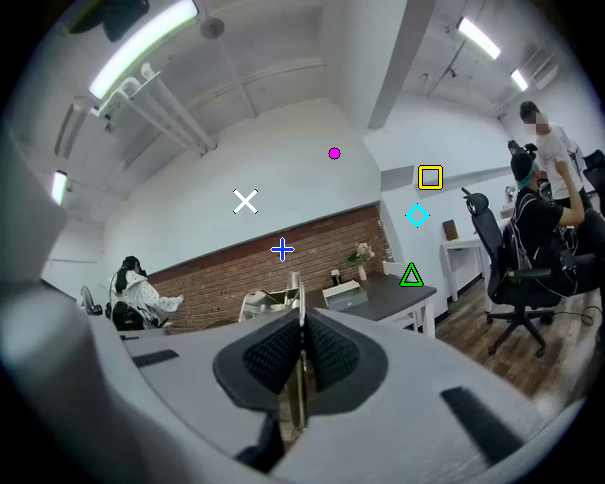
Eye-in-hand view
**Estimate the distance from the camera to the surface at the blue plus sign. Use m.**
1.45

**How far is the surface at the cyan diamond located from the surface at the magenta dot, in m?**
1.07

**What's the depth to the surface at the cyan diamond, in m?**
1.19

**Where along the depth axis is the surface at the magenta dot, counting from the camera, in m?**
1.39

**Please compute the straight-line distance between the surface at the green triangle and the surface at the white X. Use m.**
1.79

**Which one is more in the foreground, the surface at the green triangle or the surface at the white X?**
surface at the green triangle

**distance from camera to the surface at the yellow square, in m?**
1.27

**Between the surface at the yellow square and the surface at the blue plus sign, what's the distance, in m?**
1.90

